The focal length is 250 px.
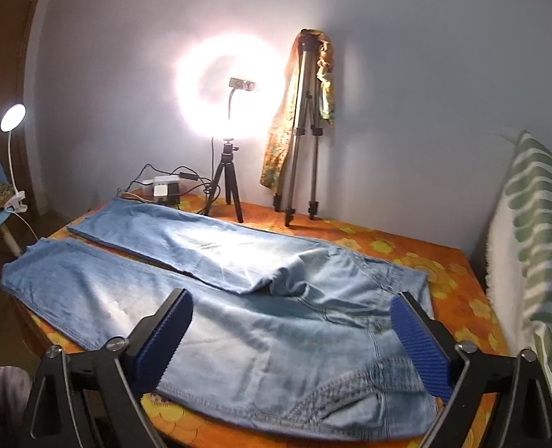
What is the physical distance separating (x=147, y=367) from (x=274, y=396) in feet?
0.860

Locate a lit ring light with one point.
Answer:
(226,85)

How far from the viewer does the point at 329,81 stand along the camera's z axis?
500mm

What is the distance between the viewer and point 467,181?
544mm

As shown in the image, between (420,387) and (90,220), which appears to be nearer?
(420,387)

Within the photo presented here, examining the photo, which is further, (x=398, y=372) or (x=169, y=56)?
(x=169, y=56)

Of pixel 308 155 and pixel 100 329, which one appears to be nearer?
pixel 100 329

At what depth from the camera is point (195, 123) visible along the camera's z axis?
70.5 cm

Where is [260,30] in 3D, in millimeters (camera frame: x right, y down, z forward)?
(-50, -515, 529)

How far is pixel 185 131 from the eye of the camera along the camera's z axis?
2.391 ft

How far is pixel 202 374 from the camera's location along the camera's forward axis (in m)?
0.283

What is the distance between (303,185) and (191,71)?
491 mm

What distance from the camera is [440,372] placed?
0.060 meters

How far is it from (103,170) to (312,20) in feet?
3.338

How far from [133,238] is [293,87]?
21.09 inches

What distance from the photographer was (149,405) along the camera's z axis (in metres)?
0.227

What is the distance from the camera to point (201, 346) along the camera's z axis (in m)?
0.320

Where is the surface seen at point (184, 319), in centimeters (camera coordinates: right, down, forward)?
(-4.0, 4.2, 10.0)
